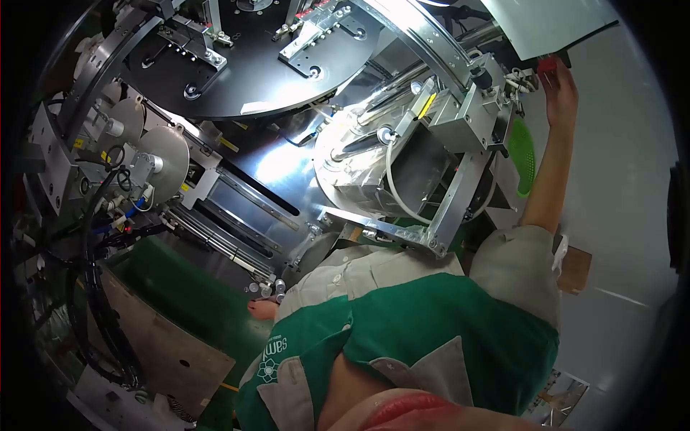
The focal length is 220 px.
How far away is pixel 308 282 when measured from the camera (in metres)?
0.317

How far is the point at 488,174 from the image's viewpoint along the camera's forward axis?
277 millimetres

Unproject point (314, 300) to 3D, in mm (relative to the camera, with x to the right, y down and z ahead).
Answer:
(-44, 107, 275)

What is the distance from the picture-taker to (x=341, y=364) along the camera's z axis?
19.7 centimetres

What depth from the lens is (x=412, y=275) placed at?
10.31 inches

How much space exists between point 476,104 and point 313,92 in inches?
8.99

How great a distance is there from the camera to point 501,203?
13.19 inches

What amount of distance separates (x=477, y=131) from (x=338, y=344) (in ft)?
0.897

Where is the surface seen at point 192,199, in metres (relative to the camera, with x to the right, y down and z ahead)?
(-0.389, -0.049, 0.451)

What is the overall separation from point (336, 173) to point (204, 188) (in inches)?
14.46

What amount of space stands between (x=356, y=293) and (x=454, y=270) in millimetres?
135

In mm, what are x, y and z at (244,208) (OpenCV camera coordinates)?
(-530, -51, 1050)

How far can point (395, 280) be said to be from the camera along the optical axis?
10.37 inches

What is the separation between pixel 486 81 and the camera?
0.593ft

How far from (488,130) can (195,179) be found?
23.59 inches

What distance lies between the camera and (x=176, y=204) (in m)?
0.486

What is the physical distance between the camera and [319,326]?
23.6cm
